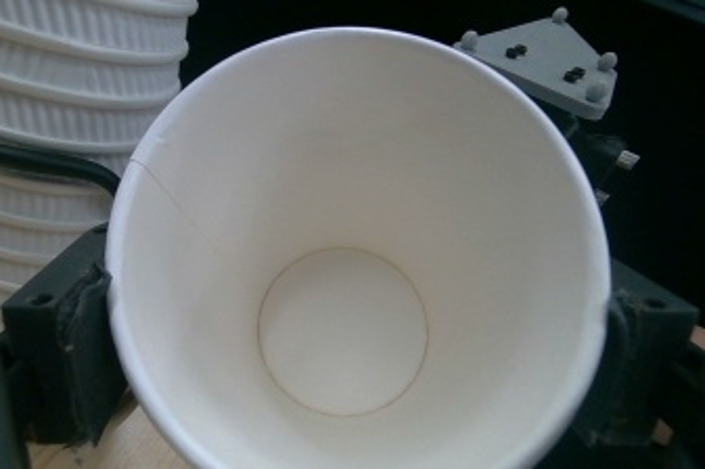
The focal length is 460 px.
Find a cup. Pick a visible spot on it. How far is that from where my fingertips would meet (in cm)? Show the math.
Where the fingertips would meet: pixel (337, 259), depth: about 11.2 cm
Cup: pixel (356, 275), depth: about 14.3 cm
Ahead = object depth - fingertip depth = 14.3 - 11.2 = 3.1 cm
Right of the fingertips: about 0.9 cm
Down from the fingertips: about 0.5 cm
Straight-line distance = sqrt(ahead^2 + right^2 + down^2) = sqrt(3.1^2 + 0.9^2 + 0.5^2) = 3.3 cm
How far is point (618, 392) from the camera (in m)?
0.07
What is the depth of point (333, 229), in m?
0.14
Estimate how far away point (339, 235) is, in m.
0.14
